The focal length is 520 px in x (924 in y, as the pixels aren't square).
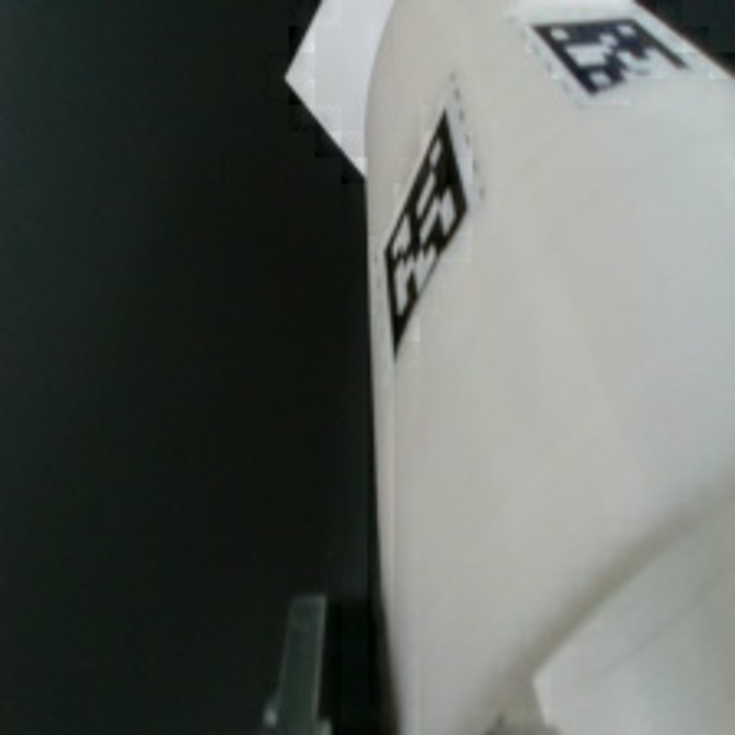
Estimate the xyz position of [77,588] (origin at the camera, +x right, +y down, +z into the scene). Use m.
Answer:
(-0.105, 0.045, 0.185)

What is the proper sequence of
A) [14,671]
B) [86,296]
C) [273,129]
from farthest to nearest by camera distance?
[273,129] → [86,296] → [14,671]

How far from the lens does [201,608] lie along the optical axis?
0.623ft

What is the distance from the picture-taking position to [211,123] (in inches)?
8.69

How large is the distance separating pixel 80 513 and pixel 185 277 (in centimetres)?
6.2

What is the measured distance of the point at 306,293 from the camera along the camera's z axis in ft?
0.707

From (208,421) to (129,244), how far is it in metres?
0.052

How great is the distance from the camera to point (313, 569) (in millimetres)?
198

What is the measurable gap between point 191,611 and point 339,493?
5.9 centimetres

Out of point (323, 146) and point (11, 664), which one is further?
point (323, 146)

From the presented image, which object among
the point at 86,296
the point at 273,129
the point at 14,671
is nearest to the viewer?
the point at 14,671

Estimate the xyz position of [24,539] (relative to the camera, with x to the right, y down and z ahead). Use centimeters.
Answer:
(-12.4, 3.6, 18.5)

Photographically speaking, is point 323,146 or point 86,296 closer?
point 86,296

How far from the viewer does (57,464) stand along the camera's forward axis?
19.0 centimetres

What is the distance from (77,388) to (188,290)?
45 millimetres

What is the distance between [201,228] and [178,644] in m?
0.092

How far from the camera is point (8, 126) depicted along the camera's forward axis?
0.207m

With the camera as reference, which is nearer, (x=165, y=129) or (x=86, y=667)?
(x=86, y=667)

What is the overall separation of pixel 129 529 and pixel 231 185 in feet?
0.283

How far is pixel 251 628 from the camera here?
0.628ft

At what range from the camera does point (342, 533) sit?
20.2cm

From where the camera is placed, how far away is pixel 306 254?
218mm

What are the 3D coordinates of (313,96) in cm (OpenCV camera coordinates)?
(-2.6, -6.6, 23.0)
